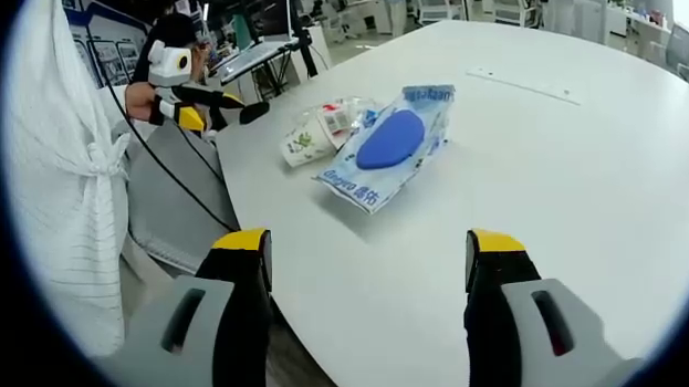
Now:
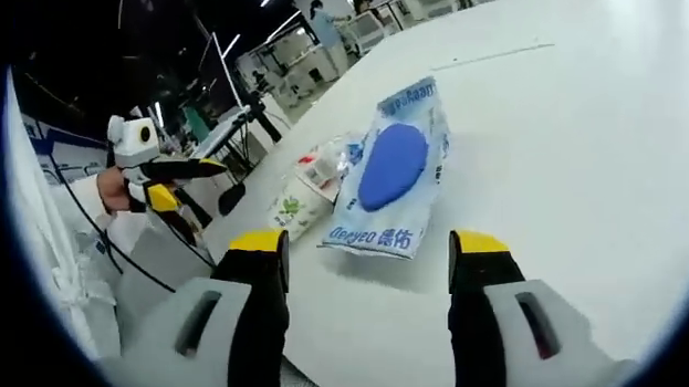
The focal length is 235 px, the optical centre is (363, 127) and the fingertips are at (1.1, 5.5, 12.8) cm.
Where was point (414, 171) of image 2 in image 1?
[403, 154]
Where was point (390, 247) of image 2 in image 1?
[361, 200]
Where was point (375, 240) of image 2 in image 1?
[353, 190]
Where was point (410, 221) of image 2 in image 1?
[382, 188]
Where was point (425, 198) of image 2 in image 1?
[400, 177]
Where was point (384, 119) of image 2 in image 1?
[403, 102]
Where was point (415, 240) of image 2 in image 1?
[379, 202]
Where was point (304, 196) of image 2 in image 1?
[317, 136]
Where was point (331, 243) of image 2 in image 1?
[322, 179]
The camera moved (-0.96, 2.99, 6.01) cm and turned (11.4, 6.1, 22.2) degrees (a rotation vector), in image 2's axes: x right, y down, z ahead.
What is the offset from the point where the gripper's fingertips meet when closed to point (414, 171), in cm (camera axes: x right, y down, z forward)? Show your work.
Same point in image 1: (403, 154)
Lens distortion: too large to triangulate
Depth by eye ≈ 21.7 cm
Right of the camera ≈ 4.8 cm
Down from the camera ≈ 4.2 cm
From the fingertips = (right, down, depth) − fingertips = (4.8, 4.2, 21.7) − (1.1, 5.5, 12.8) = (3.7, -1.3, 8.9) cm
Is that point where the fingertips would close? no
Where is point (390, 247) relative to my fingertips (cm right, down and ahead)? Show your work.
Same point in image 1: (361, 200)
Lens distortion: too large to triangulate
Depth by eye ≈ 16.7 cm
Right of the camera ≈ 2.2 cm
Down from the camera ≈ 9.5 cm
From the fingertips = (right, down, depth) − fingertips = (2.2, 9.5, 16.7) − (1.1, 5.5, 12.8) = (1.1, 4.0, 3.9) cm
Is that point where the fingertips would close? no
